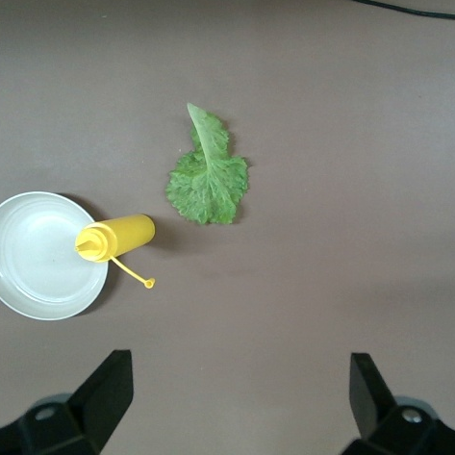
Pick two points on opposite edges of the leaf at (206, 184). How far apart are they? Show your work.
Actual size ≈ 14.5 cm
Opposite edges: (197, 221), (223, 126)
Size in pixels = √((223 − 197)² + (221 − 126)²) = 98 px
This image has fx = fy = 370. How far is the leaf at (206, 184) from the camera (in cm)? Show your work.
Distance from the camera = focal length × actual size ÷ size in pixels = 370 × 14.5 ÷ 98 = 54.7 cm
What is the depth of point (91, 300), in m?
0.560
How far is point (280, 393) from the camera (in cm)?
59.5
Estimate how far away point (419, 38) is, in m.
0.516
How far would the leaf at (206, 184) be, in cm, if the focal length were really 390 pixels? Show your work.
Distance from the camera = focal length × actual size ÷ size in pixels = 390 × 14.5 ÷ 98 = 57.7 cm
